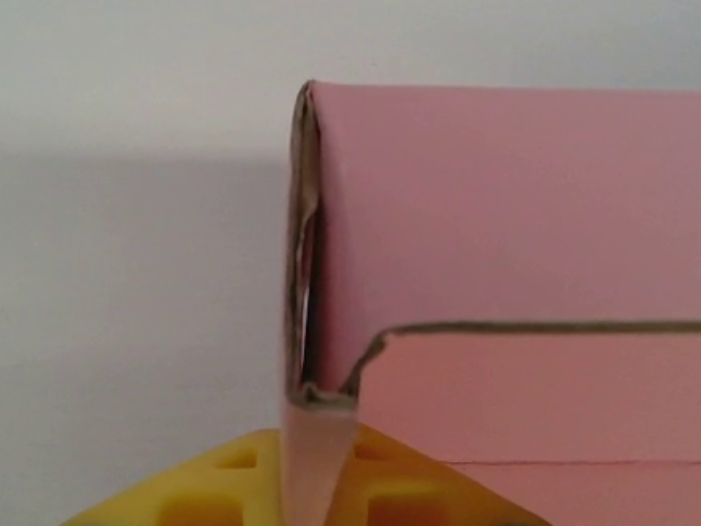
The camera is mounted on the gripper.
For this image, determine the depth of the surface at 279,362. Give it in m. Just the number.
0.215
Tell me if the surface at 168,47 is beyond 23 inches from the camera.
no
